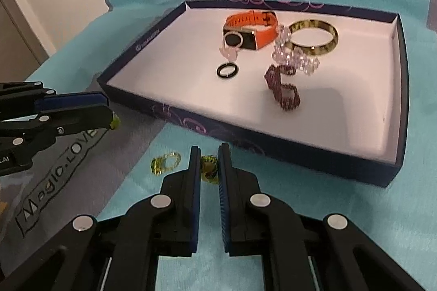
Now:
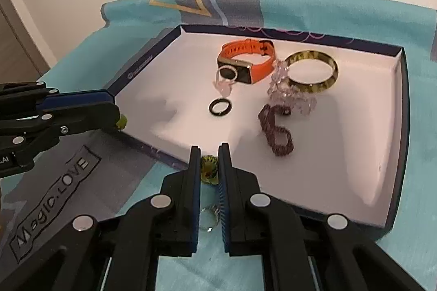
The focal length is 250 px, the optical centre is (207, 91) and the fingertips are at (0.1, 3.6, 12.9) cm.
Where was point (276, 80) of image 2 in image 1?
[280, 43]
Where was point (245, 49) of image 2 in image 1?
[249, 20]
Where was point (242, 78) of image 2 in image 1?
[247, 44]
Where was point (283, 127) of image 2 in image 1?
[289, 84]
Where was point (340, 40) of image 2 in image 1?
[339, 8]
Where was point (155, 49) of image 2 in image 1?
[161, 24]
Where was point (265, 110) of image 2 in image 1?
[270, 70]
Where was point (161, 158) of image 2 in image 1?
[171, 117]
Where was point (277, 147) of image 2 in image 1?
[285, 99]
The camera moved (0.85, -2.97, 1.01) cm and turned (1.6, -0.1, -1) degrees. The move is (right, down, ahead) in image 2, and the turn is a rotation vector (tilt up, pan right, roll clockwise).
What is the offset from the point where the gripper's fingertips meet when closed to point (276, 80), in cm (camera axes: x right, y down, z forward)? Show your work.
In image 1: (280, 43)
Lens distortion: small
Corrected for the turn = (280, 43) rotated by (-1.6, 0.1, 1) degrees = (281, 51)
Shift in y = 51 − 80 = -29 px
Pixels from centre = 51 − 91 = -40 px
Depth = (focal length × move down − pixels from centre × move ahead) ÷ shift = (250 × (-2.97) − (-40) × 1.01) ÷ (-29) = (-742.5 − (-40.4)) ÷ (-29) = -702.1 ÷ (-29) = 24.2 cm
Right of the camera ≈ 6.9 cm
Down from the camera ≈ -1.1 cm
Offset = (right, down, depth) − fingertips = (6.9, -1.1, 24.2) − (0.1, 3.6, 12.9) = (6.8, -4.7, 11.3) cm
Between the fingers? no
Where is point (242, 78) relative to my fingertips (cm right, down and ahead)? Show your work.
In image 1: (247, 44)
Lens distortion: small
Corrected for the turn = (247, 44) rotated by (-1.6, 0.1, 1) degrees = (248, 52)
Shift in y = 52 − 78 = -26 px
Pixels from centre = 52 − 91 = -39 px
Depth = (focal length × move down − pixels from centre × move ahead) ÷ shift = (250 × (-2.97) − (-39) × 1.01) ÷ (-26) = (-742.5 − (-39.39)) ÷ (-26) = -703.11 ÷ (-26) = 27.0 cm
Right of the camera = (x − centre x) × depth ÷ focal length = (242 − 207) × 27.0 ÷ 250 = 3.8 cm
Down from the camera = (y − centre y) × depth ÷ focal length = (78 − 91) × 27.0 ÷ 250 = -1.4 cm
Offset = (right, down, depth) − fingertips = (3.8, -1.4, 27.0) − (0.1, 3.6, 12.9) = (3.7, -5.0, 14.1) cm
Between the fingers? no
